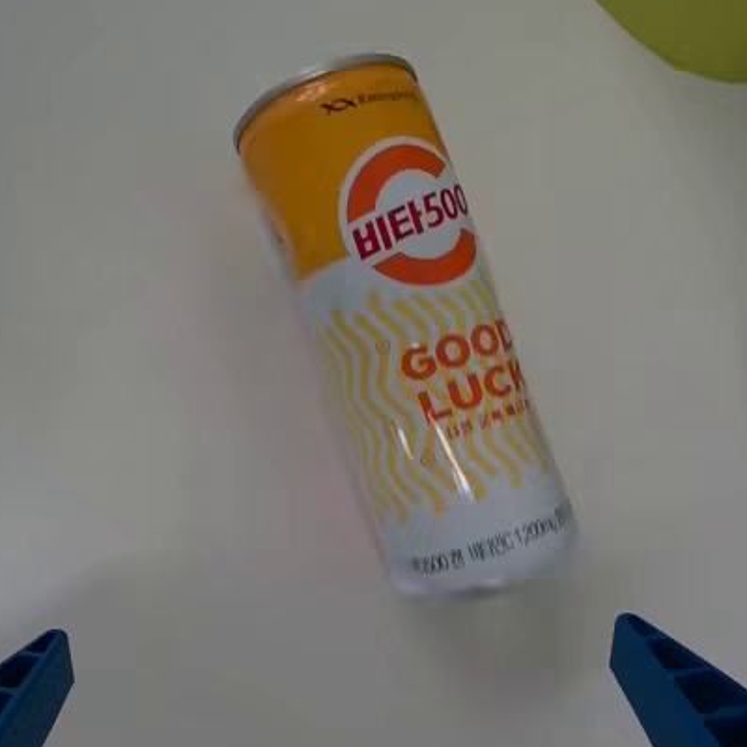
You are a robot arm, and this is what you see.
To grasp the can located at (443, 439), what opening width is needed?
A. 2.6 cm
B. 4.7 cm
B
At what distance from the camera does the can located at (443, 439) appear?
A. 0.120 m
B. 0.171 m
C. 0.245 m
B
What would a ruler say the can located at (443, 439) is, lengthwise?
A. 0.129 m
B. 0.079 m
A
